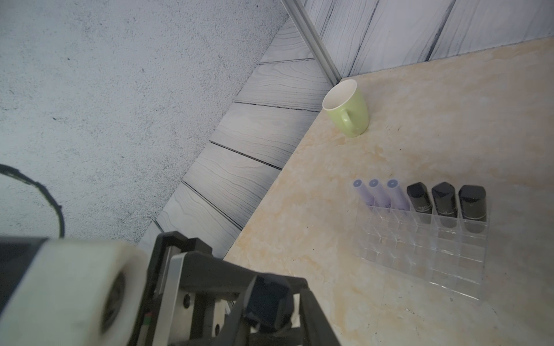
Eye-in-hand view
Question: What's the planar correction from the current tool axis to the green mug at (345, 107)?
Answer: The gripper should go 0.145 m right and 0.041 m up.

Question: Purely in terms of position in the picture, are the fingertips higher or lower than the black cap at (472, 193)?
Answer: In the picture, the fingertips appear lower than the black cap at (472, 193).

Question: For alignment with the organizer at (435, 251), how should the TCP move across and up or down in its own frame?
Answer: To line the gripper up with the organizer at (435, 251) in its own frame, it should move 0.220 m right and 0.107 m down.

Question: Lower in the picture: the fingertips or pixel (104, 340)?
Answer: In the picture, pixel (104, 340) appears lower than the fingertips.

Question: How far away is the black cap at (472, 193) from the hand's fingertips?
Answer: Around 0.230 m, I'd say.

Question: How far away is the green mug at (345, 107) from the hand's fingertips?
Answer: Around 0.397 m, I'd say.

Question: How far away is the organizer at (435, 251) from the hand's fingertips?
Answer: Around 0.281 m, I'd say.

